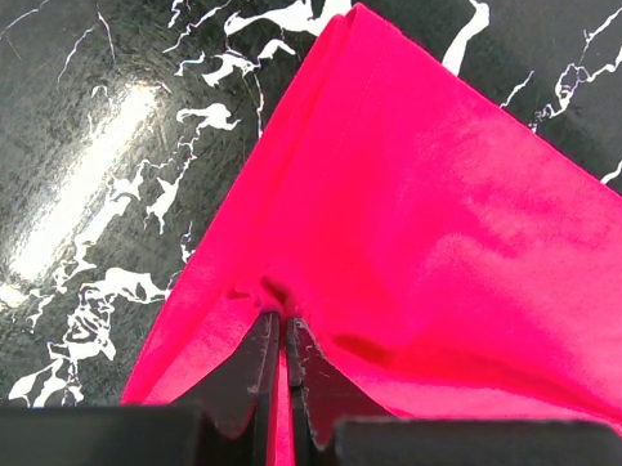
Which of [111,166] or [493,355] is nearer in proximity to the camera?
[111,166]

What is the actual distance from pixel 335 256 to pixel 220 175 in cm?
5.6

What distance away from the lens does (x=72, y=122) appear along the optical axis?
19.2cm

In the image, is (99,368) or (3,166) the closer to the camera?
(3,166)

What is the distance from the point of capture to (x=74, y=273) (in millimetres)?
203

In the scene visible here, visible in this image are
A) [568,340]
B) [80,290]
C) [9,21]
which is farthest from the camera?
[568,340]

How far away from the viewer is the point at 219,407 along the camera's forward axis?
0.261 ft

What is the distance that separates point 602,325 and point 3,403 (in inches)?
10.66

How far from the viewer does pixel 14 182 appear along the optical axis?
19.3 cm

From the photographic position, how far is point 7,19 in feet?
0.596

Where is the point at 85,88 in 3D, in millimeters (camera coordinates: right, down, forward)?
(-86, -55, 190)

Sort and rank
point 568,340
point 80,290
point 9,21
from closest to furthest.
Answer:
point 9,21, point 80,290, point 568,340

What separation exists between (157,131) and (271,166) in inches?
1.85

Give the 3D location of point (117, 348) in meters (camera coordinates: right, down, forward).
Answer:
(-0.084, 0.050, 0.212)

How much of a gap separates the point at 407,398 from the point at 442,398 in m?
0.016

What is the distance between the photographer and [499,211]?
210 mm

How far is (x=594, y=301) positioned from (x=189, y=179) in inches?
7.24

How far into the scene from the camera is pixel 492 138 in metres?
0.202

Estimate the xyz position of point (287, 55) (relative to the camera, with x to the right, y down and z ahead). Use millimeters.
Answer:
(-9, -68, 198)

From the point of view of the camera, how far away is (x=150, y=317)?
0.211 meters

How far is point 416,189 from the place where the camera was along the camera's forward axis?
7.91 inches

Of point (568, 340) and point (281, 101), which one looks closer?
point (281, 101)

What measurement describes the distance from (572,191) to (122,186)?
183mm
